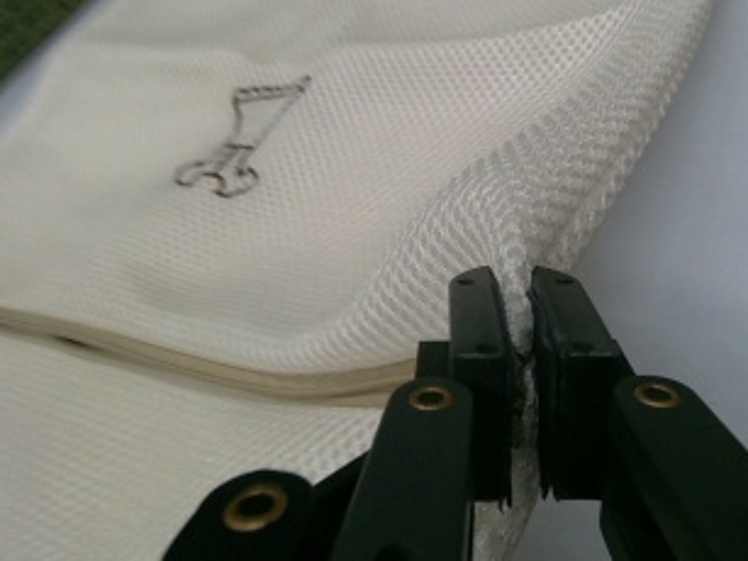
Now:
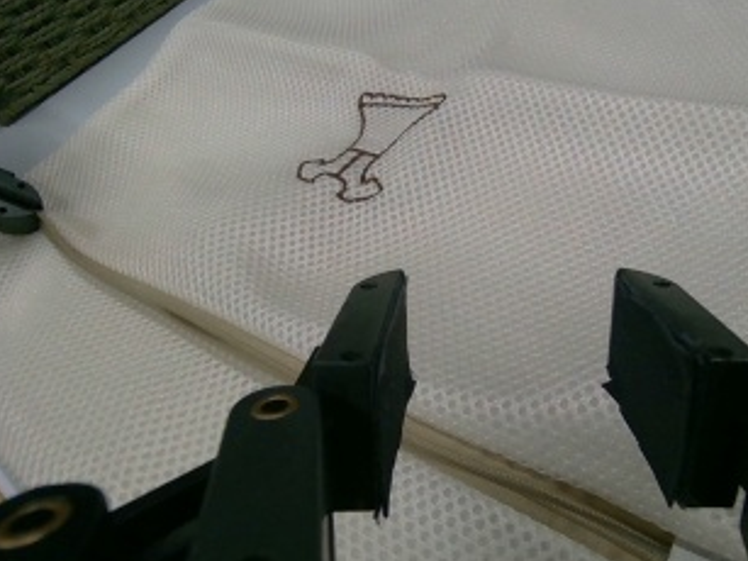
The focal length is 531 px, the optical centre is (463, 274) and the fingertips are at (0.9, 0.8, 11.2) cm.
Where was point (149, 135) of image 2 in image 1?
[34, 169]
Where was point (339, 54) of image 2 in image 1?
[210, 57]
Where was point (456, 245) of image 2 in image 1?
[331, 217]
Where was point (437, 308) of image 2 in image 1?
[314, 279]
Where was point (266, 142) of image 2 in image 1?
[146, 154]
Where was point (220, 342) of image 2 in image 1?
[116, 356]
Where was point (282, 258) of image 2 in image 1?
[168, 264]
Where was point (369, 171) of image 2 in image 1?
[245, 164]
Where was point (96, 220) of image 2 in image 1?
out of view
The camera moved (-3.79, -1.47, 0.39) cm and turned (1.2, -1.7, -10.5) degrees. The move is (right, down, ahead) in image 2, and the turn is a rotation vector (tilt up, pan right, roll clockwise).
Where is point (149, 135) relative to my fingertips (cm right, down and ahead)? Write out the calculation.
In image 1: (34, 169)
Lens distortion: small
Corrected for the turn = (34, 169) rotated by (-1.2, 1.7, 10.5) degrees = (86, 110)
Parallax in x = 86 - 149 = -63 px
Pixels from centre = 86 - 463 = -377 px
Depth = (focal length * move right - pixels from centre * move ahead) / parallax = (531 * (-3.79) - (-377) * 0.39) / (-63) = (-2012.49 - (-147.03)) / (-63) = -1865.46 / (-63) = 29.6 cm
Right of the camera ~ -17.7 cm
Down from the camera ~ -7.8 cm
From the fingertips = (right, down, depth) - fingertips = (-17.7, -7.8, 29.6) - (0.9, 0.8, 11.2) = (-18.6, -8.6, 18.4) cm
Is that point where the fingertips would close? no
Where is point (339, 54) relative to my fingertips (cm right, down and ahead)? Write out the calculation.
In image 1: (210, 57)
Lens distortion: small
Corrected for the turn = (210, 57) rotated by (-1.2, 1.7, 10.5) degrees = (273, 32)
Parallax in x = 273 - 339 = -66 px
Pixels from centre = 273 - 463 = -190 px
Depth = (focal length * move right - pixels from centre * move ahead) / parallax = (531 * (-3.79) - (-190) * 0.39) / (-66) = (-2012.49 - (-74.1)) / (-66) = -1938.39 / (-66) = 29.4 cm
Right of the camera = (x - centre x) * depth / focal length = (339 - 463) * 29.4 / 531 = -6.9 cm
Down from the camera = (y - centre y) * depth / focal length = (54 - 274) * 29.4 / 531 = -12.2 cm
From the fingertips = (right, down, depth) - fingertips = (-6.9, -12.2, 29.4) - (0.9, 0.8, 11.2) = (-7.8, -13.0, 18.2) cm
Is that point where the fingertips would close? no
